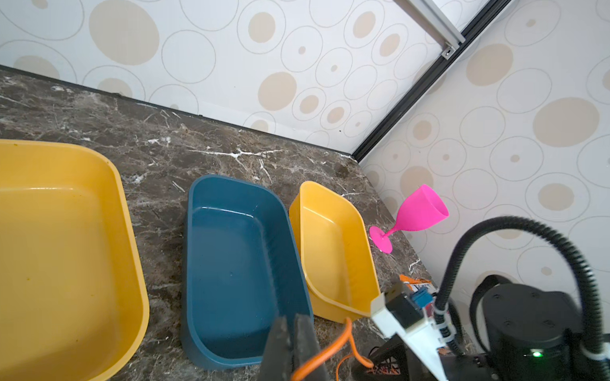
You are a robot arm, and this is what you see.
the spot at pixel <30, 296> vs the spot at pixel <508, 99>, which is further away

The spot at pixel <508, 99>

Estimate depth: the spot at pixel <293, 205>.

Around 20.8 inches

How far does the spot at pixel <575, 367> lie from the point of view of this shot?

Around 9.1 inches

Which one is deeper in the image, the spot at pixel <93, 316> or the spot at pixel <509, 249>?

The spot at pixel <509, 249>

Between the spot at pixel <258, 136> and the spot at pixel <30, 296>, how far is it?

Around 19.6 inches

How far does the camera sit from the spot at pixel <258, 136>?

Around 26.2 inches

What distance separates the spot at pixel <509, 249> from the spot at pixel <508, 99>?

Around 13.8 inches

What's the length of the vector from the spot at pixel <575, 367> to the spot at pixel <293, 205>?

Around 15.5 inches

